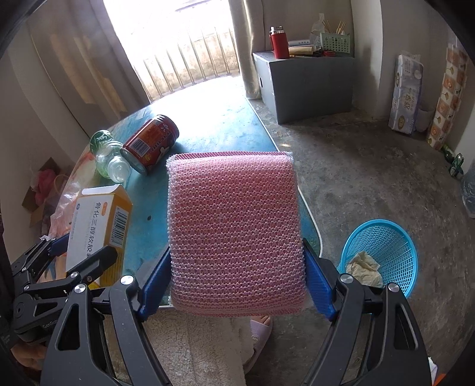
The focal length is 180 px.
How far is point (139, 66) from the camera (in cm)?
156.9
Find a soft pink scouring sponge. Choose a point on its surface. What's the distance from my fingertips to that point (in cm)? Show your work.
Where the fingertips would meet: pixel (236, 247), depth ≈ 12.9 cm
Soft pink scouring sponge: pixel (234, 231), depth ≈ 10.2 cm
Ahead = object depth − fingertip depth = 10.2 − 12.9 = -2.7 cm
Right of the fingertips ≈ -0.1 cm
Down from the fingertips ≈ -1.7 cm
Distance = √(ahead² + right² + down²) = √((-2.7)² + (-0.1)² + (-1.7)²) = 3.2 cm
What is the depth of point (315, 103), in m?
0.930
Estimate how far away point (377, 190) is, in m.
0.651
